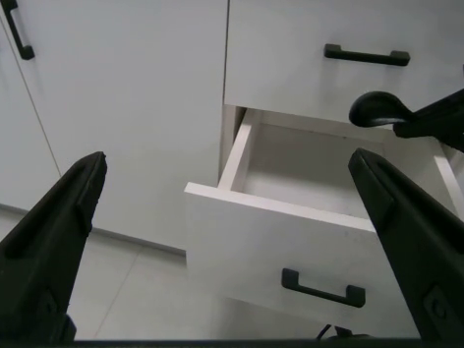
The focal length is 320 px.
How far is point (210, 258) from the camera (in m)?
0.444
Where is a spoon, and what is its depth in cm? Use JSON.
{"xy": [377, 108], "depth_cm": 29.8}
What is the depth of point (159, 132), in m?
0.592
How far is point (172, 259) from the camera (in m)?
0.875
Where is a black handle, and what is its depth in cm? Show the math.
Location: (366, 56)
Endpoints: (323, 50), (409, 59)
Size in pixels = √((409 - 323)² + (59 - 50)²) = 86 px
Real size ≈ 10.5 cm
Distance from the camera = focal length × real size / size in pixels = 320 × 10.5 / 86 = 39.1 cm
